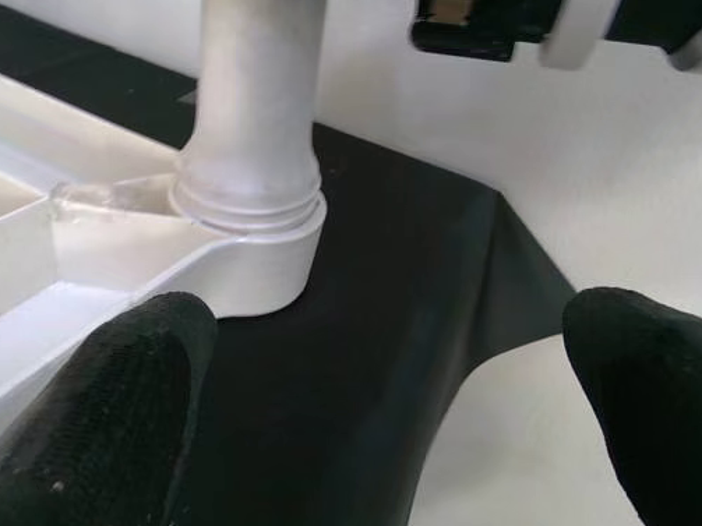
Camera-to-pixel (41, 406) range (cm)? 6.6
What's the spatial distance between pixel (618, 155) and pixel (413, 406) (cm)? 21.5
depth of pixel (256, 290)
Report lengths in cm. 25.1
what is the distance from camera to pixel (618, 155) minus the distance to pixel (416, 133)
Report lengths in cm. -5.3
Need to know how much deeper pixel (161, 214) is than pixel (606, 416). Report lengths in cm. 16.3
